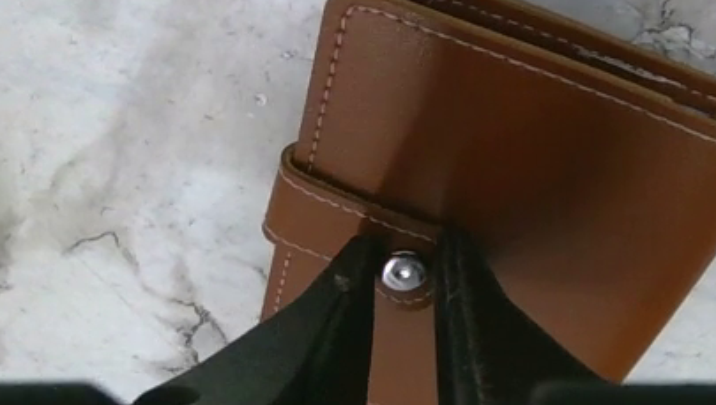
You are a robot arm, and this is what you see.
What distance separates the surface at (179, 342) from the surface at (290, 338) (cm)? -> 12.0
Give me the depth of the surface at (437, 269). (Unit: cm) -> 13.8
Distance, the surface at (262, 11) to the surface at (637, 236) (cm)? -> 7.9
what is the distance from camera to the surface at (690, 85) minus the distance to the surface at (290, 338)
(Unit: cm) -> 2.7
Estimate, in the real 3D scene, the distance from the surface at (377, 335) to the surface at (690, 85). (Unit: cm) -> 8.0
